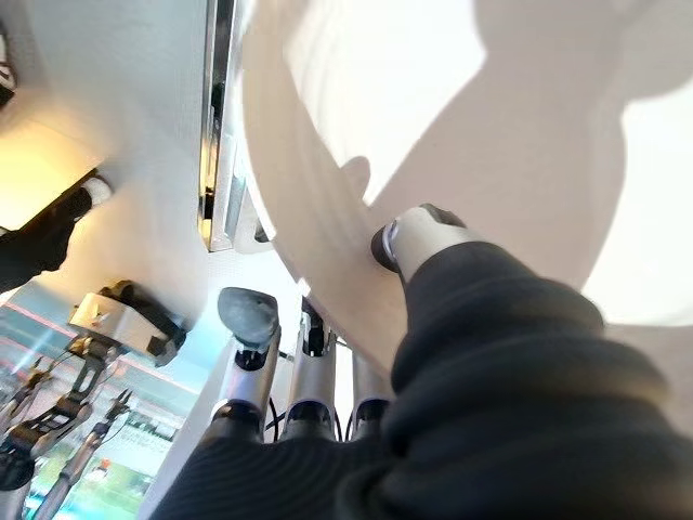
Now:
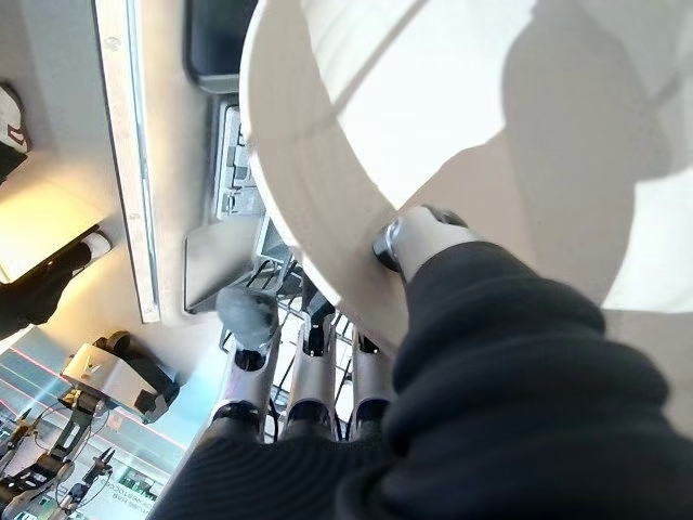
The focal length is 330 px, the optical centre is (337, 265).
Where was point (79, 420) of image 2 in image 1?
[93, 366]
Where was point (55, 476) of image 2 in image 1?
[76, 417]
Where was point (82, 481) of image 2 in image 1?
[104, 420]
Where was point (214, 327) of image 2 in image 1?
[222, 273]
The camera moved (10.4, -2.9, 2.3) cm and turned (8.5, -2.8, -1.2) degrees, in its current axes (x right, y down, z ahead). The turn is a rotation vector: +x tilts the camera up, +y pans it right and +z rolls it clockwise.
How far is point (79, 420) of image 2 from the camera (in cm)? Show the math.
Match in image 1: (93, 366)
Lens distortion: small
Corrected for the turn = (93, 366) rotated by (-8.5, 2.8, 1.2) degrees = (102, 413)
Disparity in x = 102 - 79 = 23 px
Pixels from centre = 102 - 337 = -235 px
Depth = (focal length * move right - pixels from centre * move ahead) / disparity = (330 * 10.4 - (-235) * 2.3) / 23 = (3432 - (-540.5)) / 23 = 3972.5 / 23 = 172.7 cm
